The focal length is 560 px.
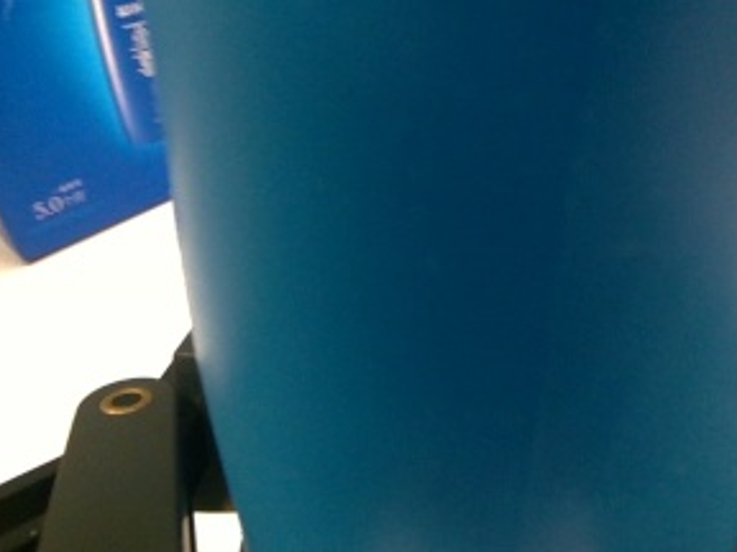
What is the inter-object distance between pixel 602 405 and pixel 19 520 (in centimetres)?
7.5

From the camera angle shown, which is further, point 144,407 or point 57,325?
point 57,325

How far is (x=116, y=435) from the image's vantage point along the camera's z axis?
0.249ft

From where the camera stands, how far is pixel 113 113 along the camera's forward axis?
1.218 feet

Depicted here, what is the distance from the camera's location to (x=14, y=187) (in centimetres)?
34.8

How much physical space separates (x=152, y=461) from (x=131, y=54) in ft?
1.190

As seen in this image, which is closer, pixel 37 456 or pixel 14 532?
pixel 14 532

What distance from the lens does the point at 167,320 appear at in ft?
0.983

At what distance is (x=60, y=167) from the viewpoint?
1.186ft

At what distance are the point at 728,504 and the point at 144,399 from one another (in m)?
0.078

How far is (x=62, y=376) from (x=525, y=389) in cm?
28.1

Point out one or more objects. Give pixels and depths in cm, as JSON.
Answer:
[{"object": "bottle", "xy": [518, 254], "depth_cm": 4.4}]

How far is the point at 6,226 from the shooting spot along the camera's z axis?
352 mm

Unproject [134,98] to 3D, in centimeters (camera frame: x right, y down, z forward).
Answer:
(-15.8, -12.1, 37.7)

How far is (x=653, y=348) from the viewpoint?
1.89 inches

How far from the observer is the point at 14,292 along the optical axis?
1.134ft

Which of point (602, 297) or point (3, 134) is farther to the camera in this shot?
point (3, 134)

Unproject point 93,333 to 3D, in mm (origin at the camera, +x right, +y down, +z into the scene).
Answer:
(-146, 31, 299)
